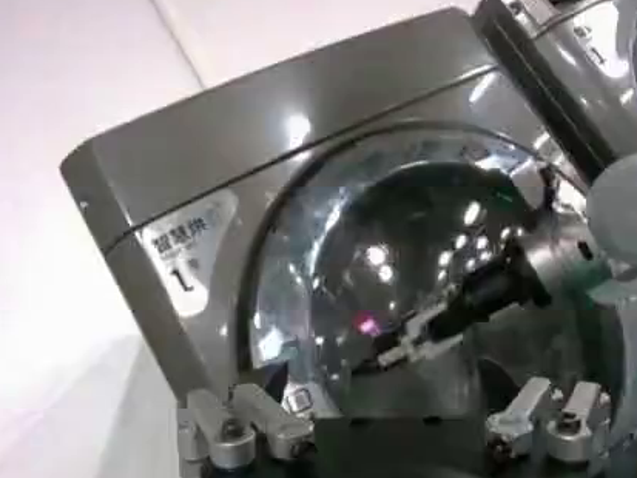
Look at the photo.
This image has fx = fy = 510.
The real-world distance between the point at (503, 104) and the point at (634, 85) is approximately 27.7 centimetres.
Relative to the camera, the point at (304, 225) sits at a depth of 64.0 centimetres.
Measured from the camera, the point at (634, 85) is 86.3 centimetres away.
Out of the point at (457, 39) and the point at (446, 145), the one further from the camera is the point at (457, 39).
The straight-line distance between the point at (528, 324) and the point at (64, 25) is 176.9 centimetres.
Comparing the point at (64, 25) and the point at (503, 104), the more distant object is the point at (64, 25).
